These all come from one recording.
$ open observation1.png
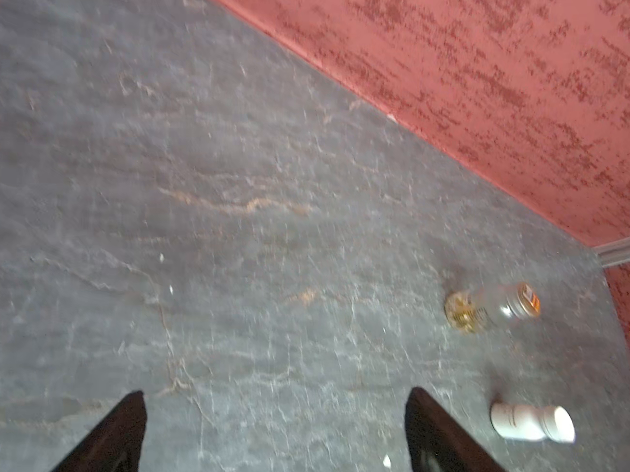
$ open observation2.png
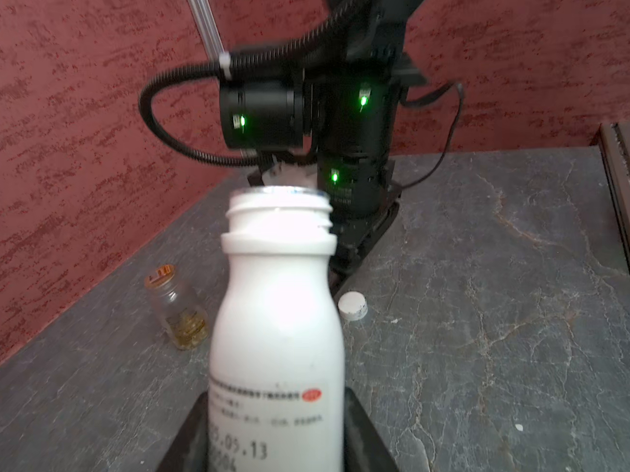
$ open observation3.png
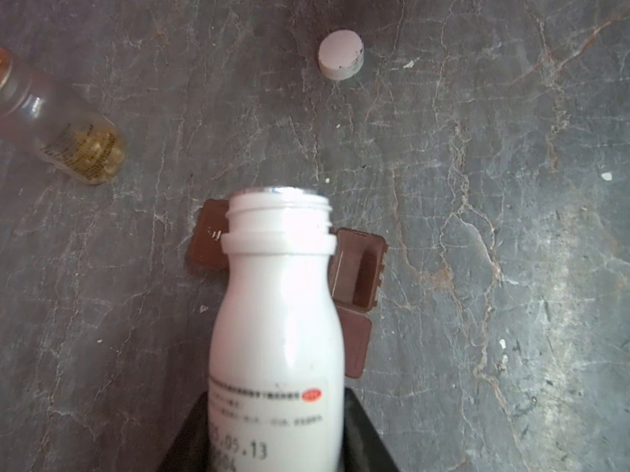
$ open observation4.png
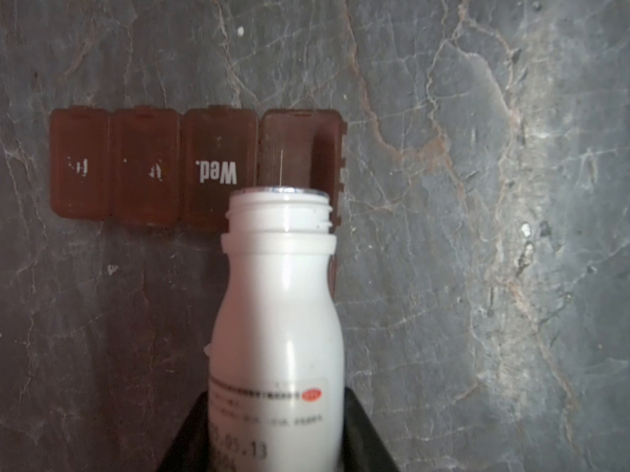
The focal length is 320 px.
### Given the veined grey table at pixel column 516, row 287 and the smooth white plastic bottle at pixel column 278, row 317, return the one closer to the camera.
the smooth white plastic bottle

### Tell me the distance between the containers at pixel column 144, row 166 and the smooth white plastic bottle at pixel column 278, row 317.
approx. 7.9 centimetres

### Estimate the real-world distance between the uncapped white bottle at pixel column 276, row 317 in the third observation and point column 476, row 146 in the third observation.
approx. 18.5 centimetres

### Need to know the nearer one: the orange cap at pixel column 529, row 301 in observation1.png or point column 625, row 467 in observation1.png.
the orange cap at pixel column 529, row 301 in observation1.png

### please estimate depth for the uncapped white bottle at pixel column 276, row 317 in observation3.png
approx. 7.1 centimetres

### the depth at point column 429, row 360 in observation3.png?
approx. 18.2 centimetres

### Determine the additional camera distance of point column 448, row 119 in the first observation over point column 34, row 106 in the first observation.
approx. 33.9 centimetres

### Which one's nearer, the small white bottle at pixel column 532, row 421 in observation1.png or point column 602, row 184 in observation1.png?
the small white bottle at pixel column 532, row 421 in observation1.png

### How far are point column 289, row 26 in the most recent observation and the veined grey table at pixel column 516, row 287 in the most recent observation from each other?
approx. 12.3 centimetres

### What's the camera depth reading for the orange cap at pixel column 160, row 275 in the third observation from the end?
approx. 35.6 centimetres

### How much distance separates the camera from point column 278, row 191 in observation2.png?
approx. 7.5 centimetres

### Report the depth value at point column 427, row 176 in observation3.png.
approx. 20.8 centimetres

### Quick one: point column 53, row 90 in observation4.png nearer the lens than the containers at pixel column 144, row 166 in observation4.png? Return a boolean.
false

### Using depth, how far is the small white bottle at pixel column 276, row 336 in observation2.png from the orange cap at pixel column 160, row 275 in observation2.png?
approx. 33.4 centimetres

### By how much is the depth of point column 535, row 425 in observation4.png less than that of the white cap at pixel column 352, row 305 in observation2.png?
24.6 centimetres

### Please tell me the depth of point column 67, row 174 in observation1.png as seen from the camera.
approx. 26.4 centimetres

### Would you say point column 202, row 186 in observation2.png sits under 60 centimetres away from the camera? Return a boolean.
false

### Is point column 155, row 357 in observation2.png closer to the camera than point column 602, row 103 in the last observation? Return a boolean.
false

